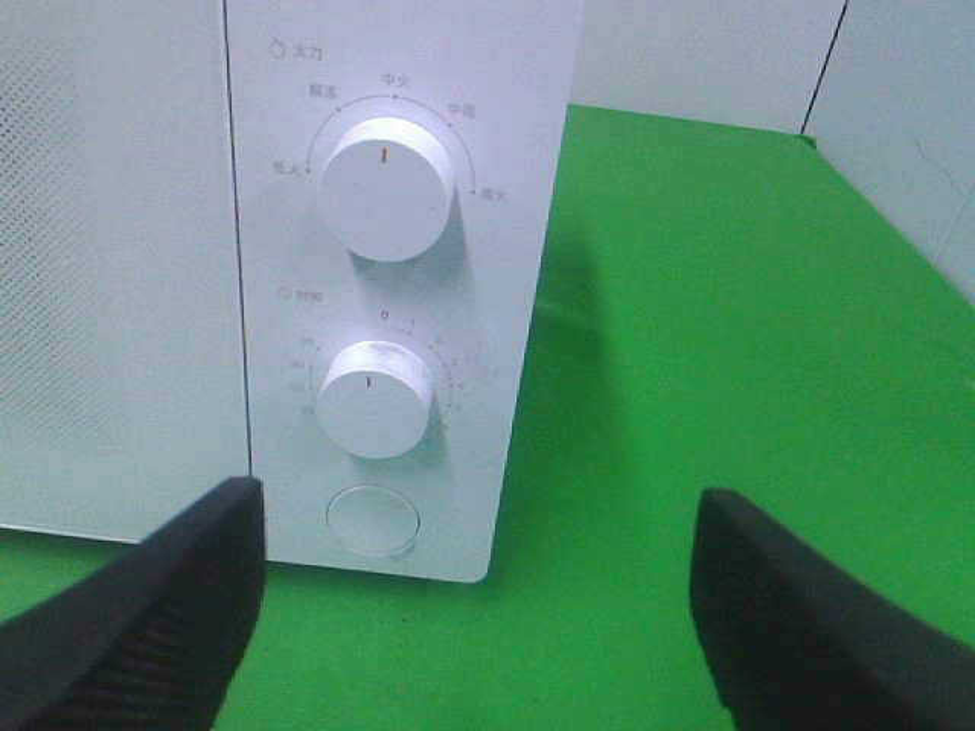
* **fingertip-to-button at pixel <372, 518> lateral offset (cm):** 4.1 to the left
